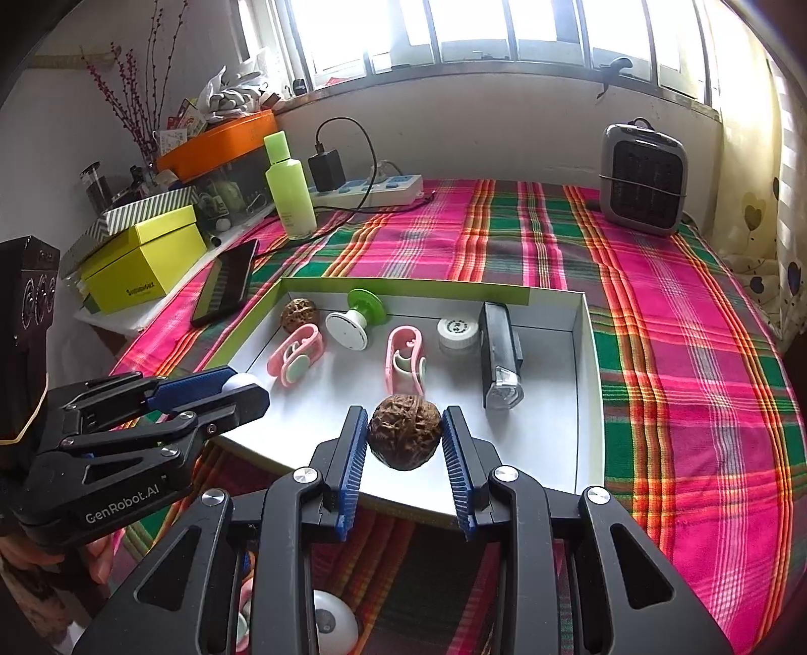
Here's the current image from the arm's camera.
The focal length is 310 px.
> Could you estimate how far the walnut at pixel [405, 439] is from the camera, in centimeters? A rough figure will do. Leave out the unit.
11
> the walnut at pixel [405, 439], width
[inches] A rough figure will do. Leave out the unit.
1
